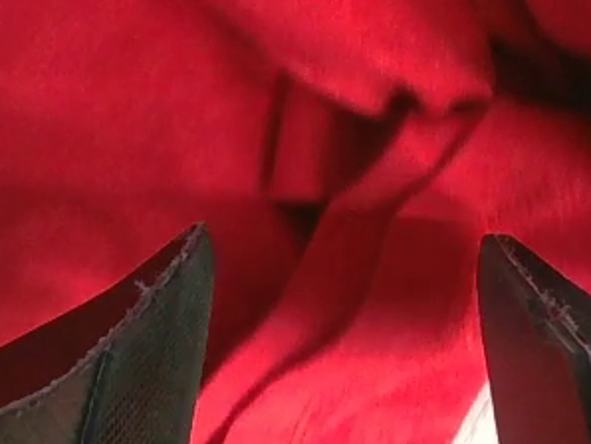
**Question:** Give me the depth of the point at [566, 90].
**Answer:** 14.6 cm

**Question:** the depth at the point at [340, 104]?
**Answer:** 14.5 cm

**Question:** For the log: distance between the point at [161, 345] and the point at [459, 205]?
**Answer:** 6.4 cm

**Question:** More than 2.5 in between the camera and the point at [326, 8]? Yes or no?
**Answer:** yes

